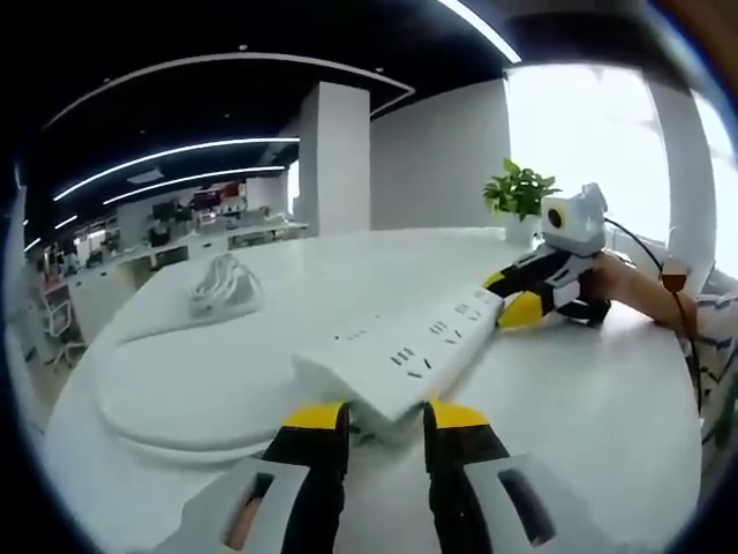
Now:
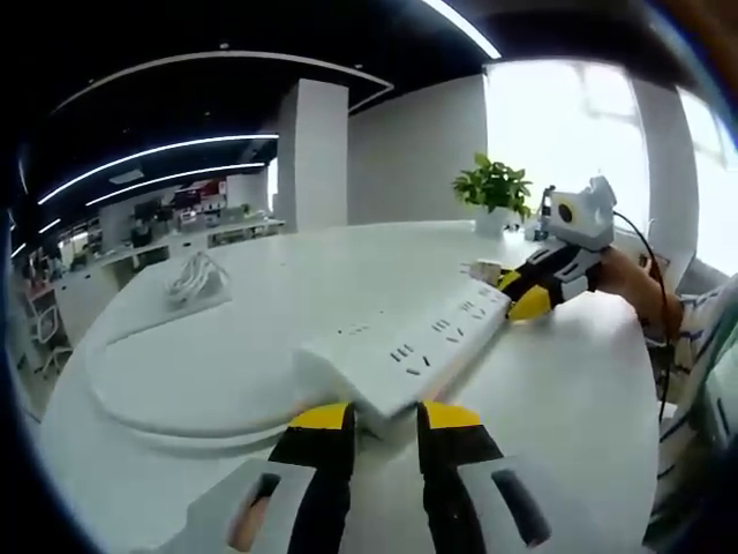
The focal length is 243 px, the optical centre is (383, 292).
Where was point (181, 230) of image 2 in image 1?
[200, 231]
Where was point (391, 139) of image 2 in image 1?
[413, 143]
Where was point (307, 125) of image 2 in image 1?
[328, 128]
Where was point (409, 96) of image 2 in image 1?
[431, 100]
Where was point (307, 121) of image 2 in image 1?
[328, 125]
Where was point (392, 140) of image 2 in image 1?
[414, 145]
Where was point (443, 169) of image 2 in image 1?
[467, 175]
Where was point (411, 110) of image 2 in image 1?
[432, 114]
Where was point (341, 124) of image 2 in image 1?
[363, 128]
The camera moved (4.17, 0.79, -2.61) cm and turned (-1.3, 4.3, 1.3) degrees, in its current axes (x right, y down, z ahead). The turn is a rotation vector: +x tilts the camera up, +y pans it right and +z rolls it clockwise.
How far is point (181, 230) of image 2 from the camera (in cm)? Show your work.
Match in image 1: (200, 231)
Lens distortion: too large to triangulate
Depth by eye ≈ 154.5 cm
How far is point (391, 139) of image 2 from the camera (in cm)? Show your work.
Match in image 1: (413, 143)
Lens distortion: too large to triangulate
Depth by eye ≈ 273.9 cm
